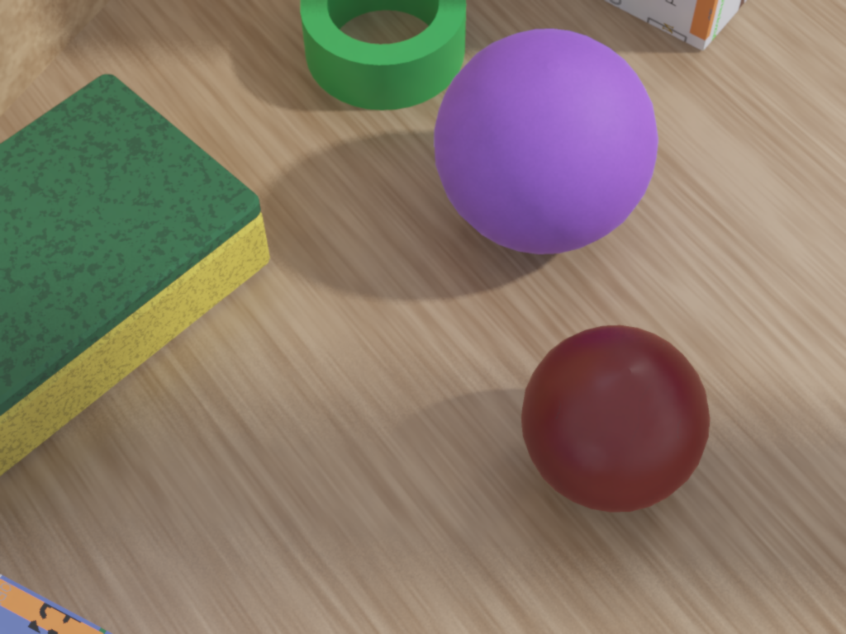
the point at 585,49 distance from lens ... 32.3 cm
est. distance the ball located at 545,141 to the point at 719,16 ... 10.6 cm
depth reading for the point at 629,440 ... 28.6 cm
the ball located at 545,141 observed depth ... 31.3 cm
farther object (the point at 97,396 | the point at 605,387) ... The point at 97,396
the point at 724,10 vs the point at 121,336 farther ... The point at 724,10
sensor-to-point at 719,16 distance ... 39.0 cm
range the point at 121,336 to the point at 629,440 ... 12.5 cm
